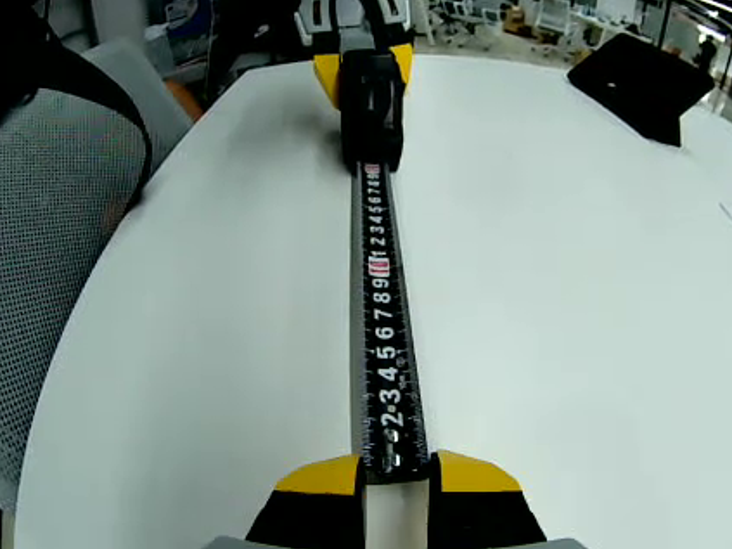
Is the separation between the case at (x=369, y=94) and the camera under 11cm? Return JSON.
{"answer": false}
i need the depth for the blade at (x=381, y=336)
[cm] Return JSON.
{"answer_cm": 15.5}
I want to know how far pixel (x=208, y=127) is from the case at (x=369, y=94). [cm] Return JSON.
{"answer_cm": 21.4}
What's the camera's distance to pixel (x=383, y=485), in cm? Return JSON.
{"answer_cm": 12.0}
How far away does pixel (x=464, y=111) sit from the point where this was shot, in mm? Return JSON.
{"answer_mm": 344}
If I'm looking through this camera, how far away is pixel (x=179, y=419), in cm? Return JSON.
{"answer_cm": 14.3}
